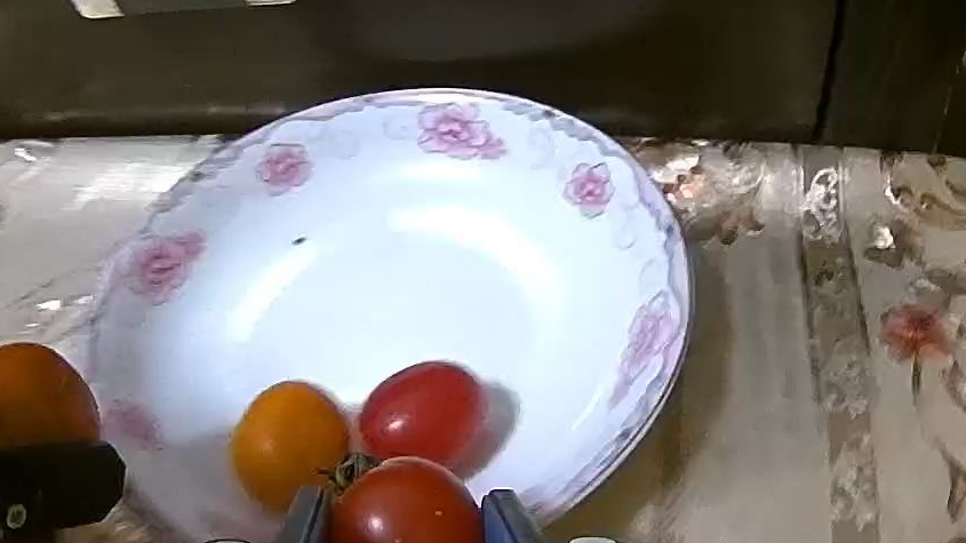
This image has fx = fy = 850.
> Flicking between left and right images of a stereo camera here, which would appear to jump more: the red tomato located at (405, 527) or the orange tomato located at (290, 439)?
The red tomato.
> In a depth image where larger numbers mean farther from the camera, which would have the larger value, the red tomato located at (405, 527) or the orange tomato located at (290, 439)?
The orange tomato.
